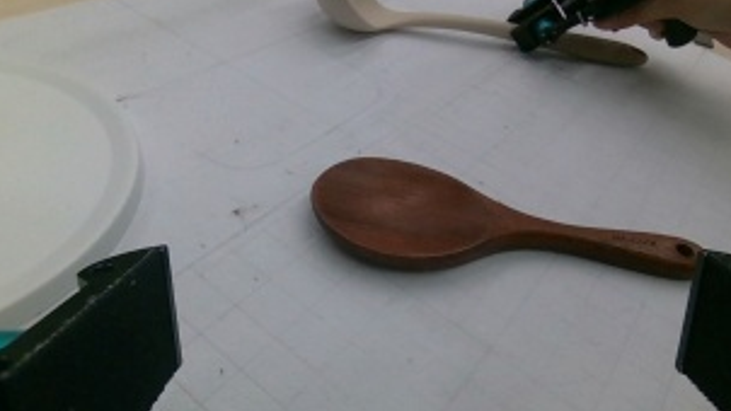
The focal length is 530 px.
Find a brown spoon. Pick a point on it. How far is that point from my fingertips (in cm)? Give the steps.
Where the fingertips would meet: at (420, 273), depth ≈ 11.4 cm
Brown spoon: at (403, 213), depth ≈ 27.2 cm
Forward = object depth − fingertip depth = 27.2 − 11.4 = 15.8 cm
Right of the fingertips ≈ 0.4 cm
Down from the fingertips ≈ -2.0 cm
Total distance = √(forward² + right² + down²) = √(15.8² + 0.4² + (-2.0)²) = 15.9 cm
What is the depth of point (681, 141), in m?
0.387
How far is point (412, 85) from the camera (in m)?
0.379
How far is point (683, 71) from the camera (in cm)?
47.8
